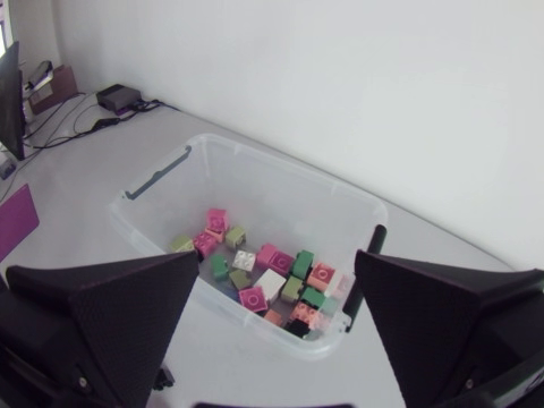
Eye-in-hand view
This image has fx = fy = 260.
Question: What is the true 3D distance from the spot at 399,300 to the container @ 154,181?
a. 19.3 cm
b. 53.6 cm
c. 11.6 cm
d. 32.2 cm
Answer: d

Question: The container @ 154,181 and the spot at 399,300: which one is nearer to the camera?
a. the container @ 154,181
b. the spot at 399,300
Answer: b

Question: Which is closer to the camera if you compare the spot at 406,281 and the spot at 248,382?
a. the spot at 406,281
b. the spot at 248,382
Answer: a

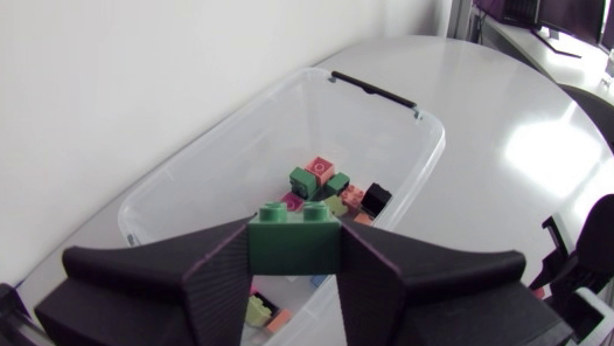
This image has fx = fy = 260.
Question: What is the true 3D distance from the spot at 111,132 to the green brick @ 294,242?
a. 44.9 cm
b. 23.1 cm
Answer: a

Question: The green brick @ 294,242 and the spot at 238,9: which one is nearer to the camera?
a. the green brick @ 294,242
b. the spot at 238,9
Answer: a

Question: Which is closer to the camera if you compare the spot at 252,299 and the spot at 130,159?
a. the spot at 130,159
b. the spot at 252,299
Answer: b

